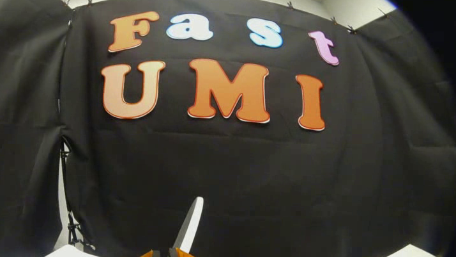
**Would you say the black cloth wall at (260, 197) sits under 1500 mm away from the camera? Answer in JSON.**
{"estimate": true}

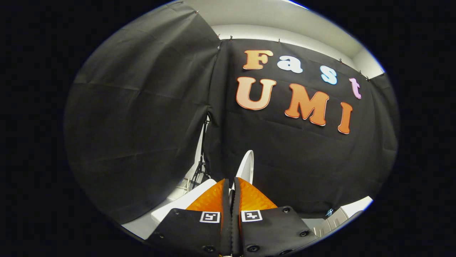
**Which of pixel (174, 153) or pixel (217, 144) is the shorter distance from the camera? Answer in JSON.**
{"estimate": "pixel (174, 153)"}

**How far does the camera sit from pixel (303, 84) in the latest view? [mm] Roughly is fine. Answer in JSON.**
{"estimate_mm": 797}

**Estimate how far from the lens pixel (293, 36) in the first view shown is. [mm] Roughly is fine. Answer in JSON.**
{"estimate_mm": 1057}

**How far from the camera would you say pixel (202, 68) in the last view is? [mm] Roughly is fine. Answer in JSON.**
{"estimate_mm": 997}

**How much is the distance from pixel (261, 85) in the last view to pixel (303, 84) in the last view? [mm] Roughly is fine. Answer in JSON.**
{"estimate_mm": 399}

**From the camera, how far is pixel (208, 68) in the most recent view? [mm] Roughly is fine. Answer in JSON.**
{"estimate_mm": 1075}

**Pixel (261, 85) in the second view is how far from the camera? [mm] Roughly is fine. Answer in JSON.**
{"estimate_mm": 971}

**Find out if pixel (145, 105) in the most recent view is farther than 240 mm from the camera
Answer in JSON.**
{"estimate": true}

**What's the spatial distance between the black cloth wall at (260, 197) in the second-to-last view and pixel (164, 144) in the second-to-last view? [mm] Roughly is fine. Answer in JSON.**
{"estimate_mm": 560}

